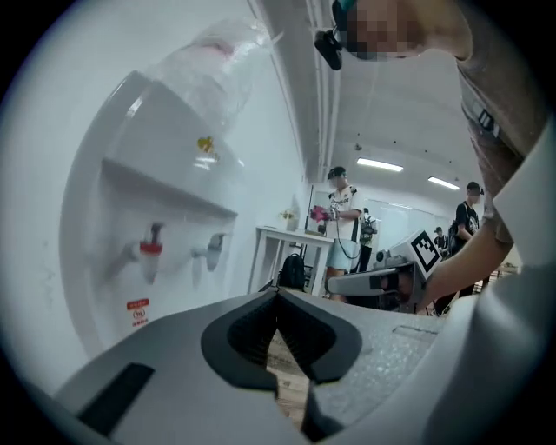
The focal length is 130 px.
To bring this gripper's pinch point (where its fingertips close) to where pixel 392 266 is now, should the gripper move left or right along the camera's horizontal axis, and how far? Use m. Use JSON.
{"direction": "right", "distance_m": 0.174}

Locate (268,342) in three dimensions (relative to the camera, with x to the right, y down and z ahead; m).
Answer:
(-0.007, 0.092, 0.080)

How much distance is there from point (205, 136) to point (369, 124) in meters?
4.097

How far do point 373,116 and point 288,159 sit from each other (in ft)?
9.078

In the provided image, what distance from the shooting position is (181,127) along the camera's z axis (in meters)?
0.119

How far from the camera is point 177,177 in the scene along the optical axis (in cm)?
13.5

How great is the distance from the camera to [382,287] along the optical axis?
0.134 metres

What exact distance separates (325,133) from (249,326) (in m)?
2.956

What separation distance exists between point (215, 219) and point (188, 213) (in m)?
0.065

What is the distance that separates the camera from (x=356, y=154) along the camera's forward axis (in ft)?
10.635

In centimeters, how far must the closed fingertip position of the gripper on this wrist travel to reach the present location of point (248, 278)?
107.1

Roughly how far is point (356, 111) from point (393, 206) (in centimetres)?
307.5

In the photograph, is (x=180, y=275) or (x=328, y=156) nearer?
(x=180, y=275)

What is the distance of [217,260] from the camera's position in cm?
21.3

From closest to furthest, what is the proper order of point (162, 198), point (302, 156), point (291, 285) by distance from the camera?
point (162, 198) < point (291, 285) < point (302, 156)

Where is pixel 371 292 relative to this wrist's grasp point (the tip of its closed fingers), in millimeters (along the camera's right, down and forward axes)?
(114, 37, 27)

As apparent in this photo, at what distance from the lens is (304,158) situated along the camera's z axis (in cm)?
279.5

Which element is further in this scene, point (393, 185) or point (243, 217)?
point (393, 185)

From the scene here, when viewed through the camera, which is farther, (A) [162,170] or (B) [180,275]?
(B) [180,275]

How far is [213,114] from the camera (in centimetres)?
22.8

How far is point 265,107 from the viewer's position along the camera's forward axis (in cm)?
84.3

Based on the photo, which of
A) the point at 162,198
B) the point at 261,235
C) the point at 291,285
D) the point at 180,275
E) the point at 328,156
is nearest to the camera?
the point at 162,198

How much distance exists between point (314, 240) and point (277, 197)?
2.379 feet

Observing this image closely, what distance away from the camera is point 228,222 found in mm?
292

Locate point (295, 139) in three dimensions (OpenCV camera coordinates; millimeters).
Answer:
(291, -1290, 1828)

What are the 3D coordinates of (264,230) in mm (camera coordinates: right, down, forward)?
(-104, 68, 1081)

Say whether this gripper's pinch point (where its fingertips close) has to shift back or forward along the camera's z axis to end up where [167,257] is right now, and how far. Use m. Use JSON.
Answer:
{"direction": "forward", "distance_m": 0.055}
